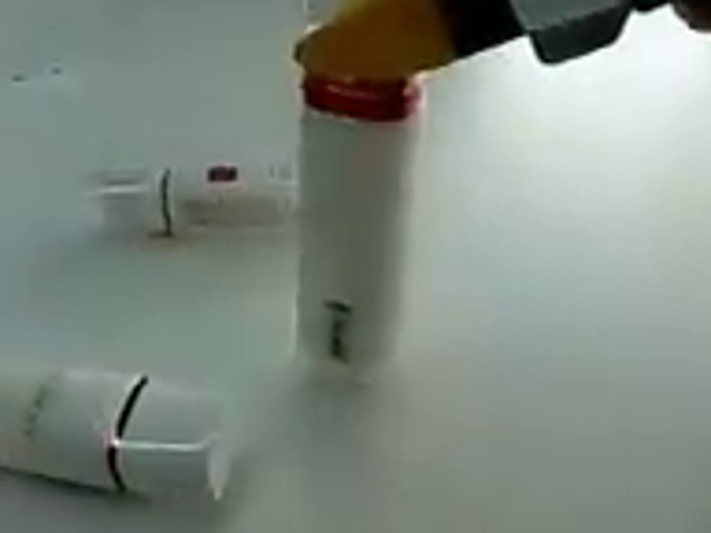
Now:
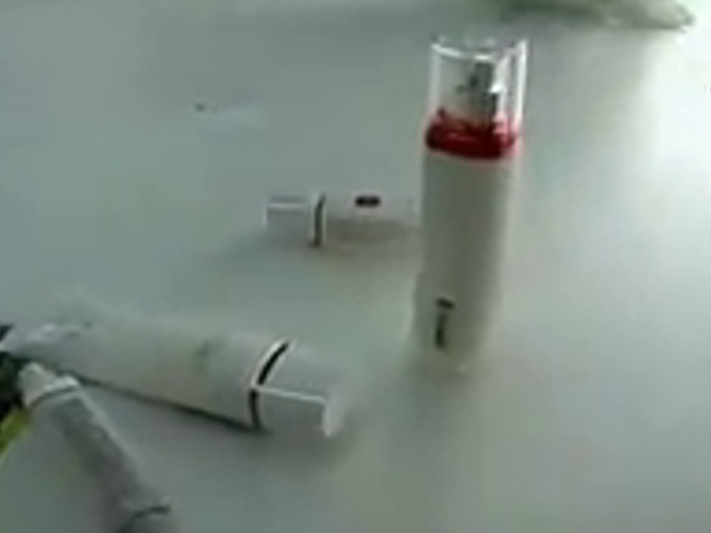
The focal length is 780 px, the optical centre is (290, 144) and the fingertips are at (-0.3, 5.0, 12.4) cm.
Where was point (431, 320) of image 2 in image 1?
[322, 326]
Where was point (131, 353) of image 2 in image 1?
out of view
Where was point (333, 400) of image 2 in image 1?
[217, 450]
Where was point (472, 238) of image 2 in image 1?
[370, 224]
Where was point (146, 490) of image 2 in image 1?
out of view
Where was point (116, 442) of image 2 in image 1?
out of view
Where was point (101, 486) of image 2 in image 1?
out of view
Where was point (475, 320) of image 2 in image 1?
[380, 322]
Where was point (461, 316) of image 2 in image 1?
[361, 320]
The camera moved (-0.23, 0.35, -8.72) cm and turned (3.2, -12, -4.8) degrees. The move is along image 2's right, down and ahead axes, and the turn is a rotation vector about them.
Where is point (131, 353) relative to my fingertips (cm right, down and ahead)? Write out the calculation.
Match in image 1: out of view, so can't triangulate
Depth by eye ≈ 36.6 cm
Right of the camera ≈ -7.7 cm
Down from the camera ≈ 10.2 cm
Offset = (right, down, depth) − fingertips = (-7.7, 10.2, 36.6) − (-0.3, 5.0, 12.4) = (-7.4, 5.2, 24.2) cm
Between the fingers? no
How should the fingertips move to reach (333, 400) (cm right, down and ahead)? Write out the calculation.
Match in image 1: (217, 450)
Lens distortion: significant, but it mostly cancels in the depth
With the camera's turn undone = (217, 450) rotated by (-3.2, 12, 4.8) degrees = (353, 501)
Shift in y = 501 − 400 = 101 px
Pixels from centre = 501 − 144 = 357 px
Depth = (focal length × move down − pixels from centre × move ahead) / shift = (780 × 0.35 − 357 × (-8.72)) / 101 = (273 − (-3113.04)) / 101 = 3386.04 / 101 = 33.5 cm
Right of the camera ≈ 2.0 cm
Down from the camera ≈ 11.4 cm
Offset = (right, down, depth) − fingertips = (2.0, 11.4, 33.5) − (-0.3, 5.0, 12.4) = (2.3, 6.4, 21.1) cm
Between the fingers? no
